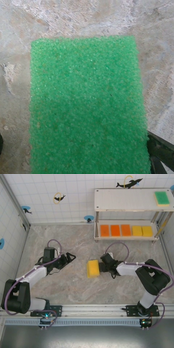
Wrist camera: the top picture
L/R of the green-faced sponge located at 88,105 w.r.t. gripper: right
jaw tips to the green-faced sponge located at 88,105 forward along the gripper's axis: 0.006 m
